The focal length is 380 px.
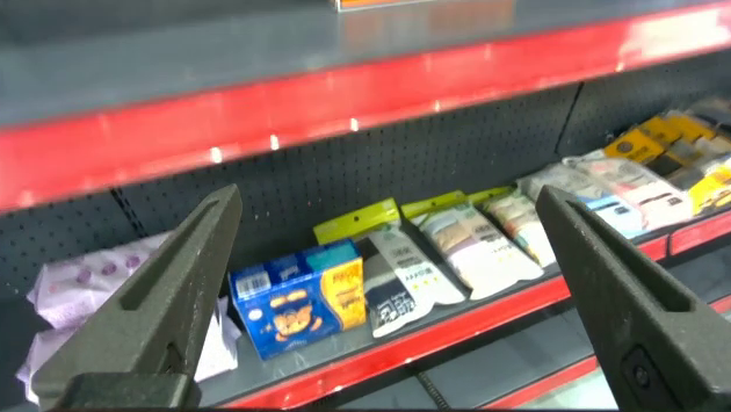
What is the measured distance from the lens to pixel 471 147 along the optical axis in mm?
735

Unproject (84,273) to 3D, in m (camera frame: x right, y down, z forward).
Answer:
(-0.403, 0.096, 0.539)

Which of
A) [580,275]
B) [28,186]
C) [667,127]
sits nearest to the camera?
[580,275]

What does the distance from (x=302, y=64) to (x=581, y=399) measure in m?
1.052

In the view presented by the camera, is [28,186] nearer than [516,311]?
Yes

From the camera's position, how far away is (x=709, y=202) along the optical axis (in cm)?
72.0

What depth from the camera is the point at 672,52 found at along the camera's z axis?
0.338 m

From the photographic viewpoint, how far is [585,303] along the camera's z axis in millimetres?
102

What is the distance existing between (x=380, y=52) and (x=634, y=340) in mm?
220

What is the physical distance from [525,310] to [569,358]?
0.424 metres

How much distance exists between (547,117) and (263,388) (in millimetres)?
702

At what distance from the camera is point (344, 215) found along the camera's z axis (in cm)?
71.2

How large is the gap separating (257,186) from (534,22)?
0.459 metres

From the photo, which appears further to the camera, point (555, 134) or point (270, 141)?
point (555, 134)

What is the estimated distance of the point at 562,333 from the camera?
38.17 inches

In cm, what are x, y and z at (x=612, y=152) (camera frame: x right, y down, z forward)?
(54.0, -11.7, 83.3)

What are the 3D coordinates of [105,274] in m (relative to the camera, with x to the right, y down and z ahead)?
(-0.374, 0.098, 0.541)

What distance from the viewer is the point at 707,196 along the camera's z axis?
71.4 centimetres

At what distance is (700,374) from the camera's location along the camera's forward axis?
0.066 m

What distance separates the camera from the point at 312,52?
25.2cm

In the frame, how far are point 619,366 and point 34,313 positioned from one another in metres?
0.775

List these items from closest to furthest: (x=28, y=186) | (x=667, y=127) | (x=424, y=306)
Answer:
(x=28, y=186) < (x=424, y=306) < (x=667, y=127)

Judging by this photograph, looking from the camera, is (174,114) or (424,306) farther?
(424,306)
